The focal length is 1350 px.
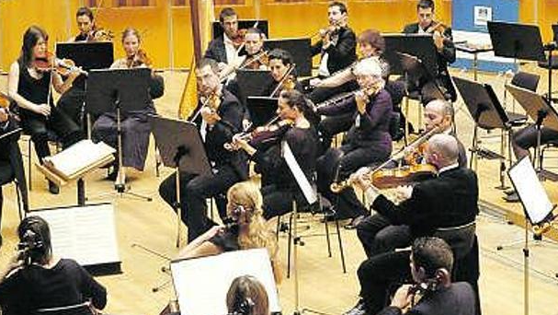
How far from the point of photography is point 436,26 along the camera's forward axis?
1433 centimetres

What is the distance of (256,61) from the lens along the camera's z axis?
12.9 m

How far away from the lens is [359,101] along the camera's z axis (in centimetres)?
1055

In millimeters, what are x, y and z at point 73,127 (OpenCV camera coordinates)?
(-1883, -273, 12381)

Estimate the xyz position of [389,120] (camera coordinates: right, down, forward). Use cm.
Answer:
(87, -29, 1070)

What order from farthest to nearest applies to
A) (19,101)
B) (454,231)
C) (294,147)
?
(19,101)
(294,147)
(454,231)

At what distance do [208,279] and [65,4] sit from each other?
13.1m

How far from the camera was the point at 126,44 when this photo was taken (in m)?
12.7

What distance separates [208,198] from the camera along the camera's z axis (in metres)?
10.7

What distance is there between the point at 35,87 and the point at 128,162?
3.87 ft

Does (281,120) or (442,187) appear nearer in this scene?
(442,187)

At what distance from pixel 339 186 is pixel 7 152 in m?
3.35

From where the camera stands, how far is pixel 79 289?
695 centimetres

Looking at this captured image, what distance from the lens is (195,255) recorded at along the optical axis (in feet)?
25.8

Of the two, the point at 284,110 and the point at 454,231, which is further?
the point at 284,110

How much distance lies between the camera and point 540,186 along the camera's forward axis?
8082 mm

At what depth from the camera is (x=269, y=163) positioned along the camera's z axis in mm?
10109

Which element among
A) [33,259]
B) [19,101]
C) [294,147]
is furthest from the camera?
[19,101]

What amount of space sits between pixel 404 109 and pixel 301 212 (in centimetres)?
336

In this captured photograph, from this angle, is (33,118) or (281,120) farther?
(33,118)

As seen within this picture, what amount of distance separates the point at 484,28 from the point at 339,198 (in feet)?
24.9

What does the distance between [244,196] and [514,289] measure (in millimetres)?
2730

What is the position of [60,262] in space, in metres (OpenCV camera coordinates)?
(-1.12, 0.54, 6.91)
